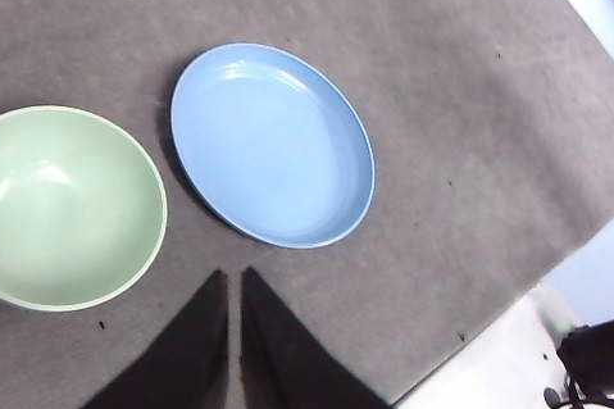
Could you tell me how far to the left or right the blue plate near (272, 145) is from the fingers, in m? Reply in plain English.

The side-to-side move that centers the gripper on the blue plate near (272, 145) is 0.032 metres to the right.

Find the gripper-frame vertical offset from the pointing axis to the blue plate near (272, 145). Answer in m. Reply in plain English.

The TCP, moving up or down in gripper coordinates to center on the blue plate near (272, 145), needs to go 0.111 metres down.

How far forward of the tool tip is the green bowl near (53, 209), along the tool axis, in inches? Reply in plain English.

The fingertips would draw level with the green bowl near (53, 209) after a forward move of 10.1 inches.

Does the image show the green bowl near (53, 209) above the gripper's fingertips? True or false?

True.

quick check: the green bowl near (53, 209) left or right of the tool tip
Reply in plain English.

The green bowl near (53, 209) is positioned to the gripper's left.

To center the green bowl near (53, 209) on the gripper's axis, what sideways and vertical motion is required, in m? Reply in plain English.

The sideways and vertical offset from the gripper's axis to the green bowl near (53, 209) is 0.127 metres to the left and 0.111 metres down.

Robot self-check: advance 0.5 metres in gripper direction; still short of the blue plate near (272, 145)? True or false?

false

